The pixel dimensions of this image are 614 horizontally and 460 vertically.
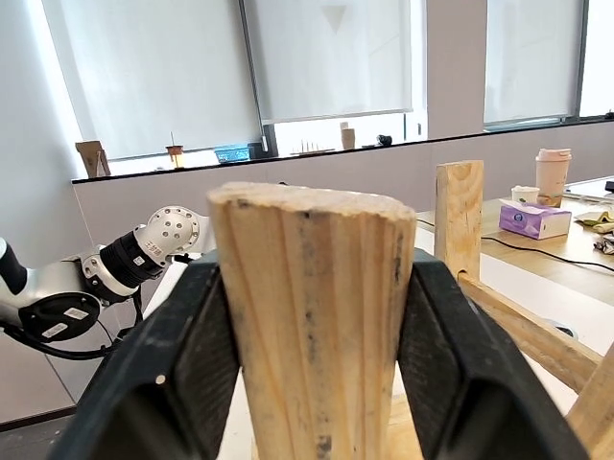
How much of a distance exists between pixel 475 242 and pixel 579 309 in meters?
0.31

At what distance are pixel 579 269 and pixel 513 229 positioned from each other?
0.24 metres

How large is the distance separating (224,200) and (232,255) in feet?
0.04

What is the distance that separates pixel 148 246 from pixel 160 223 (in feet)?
0.10

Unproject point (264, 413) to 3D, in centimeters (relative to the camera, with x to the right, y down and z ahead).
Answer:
(-1.3, 4.8, 7.9)

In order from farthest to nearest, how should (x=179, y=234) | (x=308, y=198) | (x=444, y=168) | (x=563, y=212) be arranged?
(x=563, y=212) → (x=179, y=234) → (x=444, y=168) → (x=308, y=198)

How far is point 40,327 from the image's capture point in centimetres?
32.7

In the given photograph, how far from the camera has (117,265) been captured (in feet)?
1.16

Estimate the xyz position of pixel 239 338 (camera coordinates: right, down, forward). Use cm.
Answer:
(-1.9, 2.5, 7.2)

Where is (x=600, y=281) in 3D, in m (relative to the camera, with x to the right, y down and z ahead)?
(0.502, 0.076, 0.506)

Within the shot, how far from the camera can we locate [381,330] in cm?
7.1

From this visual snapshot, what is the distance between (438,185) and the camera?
250 millimetres

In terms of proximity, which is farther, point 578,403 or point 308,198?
point 578,403

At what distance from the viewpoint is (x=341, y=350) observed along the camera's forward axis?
0.07 metres

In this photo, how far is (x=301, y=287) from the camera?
6.6 centimetres

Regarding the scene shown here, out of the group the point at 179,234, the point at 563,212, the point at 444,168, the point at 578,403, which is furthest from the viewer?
the point at 563,212

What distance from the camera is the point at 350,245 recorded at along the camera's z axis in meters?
0.06

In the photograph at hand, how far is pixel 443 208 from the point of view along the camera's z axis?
9.78 inches

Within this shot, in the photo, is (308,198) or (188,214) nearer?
(308,198)

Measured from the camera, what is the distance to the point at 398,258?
67mm

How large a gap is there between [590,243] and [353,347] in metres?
0.84

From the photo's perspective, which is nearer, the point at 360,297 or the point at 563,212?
the point at 360,297
